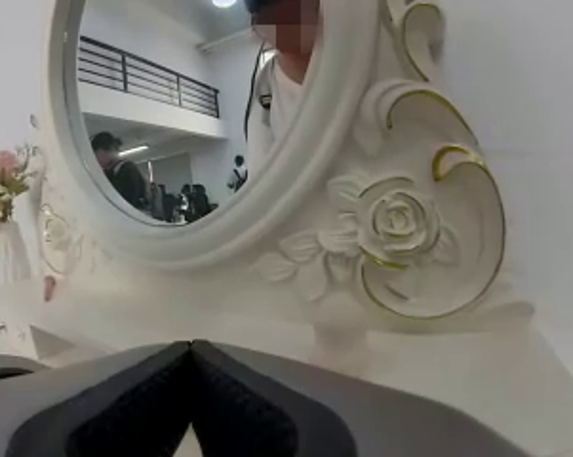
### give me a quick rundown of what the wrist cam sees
An ornate white mirror with a carved rose and gold-trimmed scrolls stands over a pale surface, with some flowers at the left edge. The mirror reflects a few people and an upper level with a dark railing. The dark gripper fingers are at the bottom of the frame.

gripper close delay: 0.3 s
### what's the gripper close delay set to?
The gripper close delay is set to 0.3 s.

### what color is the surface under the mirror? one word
White

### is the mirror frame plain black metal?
No, it's white with carved details and gold accents.

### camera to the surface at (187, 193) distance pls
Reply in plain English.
Maybe 0.344 meters.

